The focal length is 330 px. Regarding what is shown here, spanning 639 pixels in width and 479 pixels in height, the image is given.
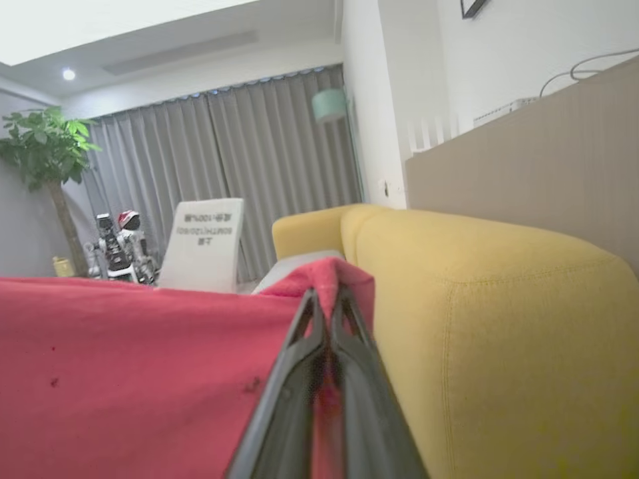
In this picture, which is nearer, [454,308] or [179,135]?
[454,308]

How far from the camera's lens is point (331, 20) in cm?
330.3

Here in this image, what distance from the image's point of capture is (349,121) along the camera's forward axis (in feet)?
11.68

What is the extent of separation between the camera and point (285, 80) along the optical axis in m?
3.63

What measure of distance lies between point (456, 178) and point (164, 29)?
3.09 meters

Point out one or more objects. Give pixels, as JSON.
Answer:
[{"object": "red cloth", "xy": [84, 372]}]

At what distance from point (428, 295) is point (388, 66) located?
148.7 cm

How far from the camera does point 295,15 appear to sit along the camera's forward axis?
3140mm

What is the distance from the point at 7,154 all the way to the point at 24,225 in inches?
23.77

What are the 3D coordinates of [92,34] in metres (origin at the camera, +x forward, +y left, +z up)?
(2.755, 1.842, 1.669)

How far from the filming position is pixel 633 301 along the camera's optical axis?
374 mm

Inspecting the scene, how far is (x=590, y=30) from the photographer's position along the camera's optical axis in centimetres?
76.4

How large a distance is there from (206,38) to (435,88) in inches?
100.98

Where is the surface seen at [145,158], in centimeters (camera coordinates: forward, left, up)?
(372.0, 192.2, 89.4)

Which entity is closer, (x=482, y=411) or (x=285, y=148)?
(x=482, y=411)

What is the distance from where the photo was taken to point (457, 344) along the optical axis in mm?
407

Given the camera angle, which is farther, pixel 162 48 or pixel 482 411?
pixel 162 48

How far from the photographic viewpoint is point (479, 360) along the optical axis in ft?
1.29
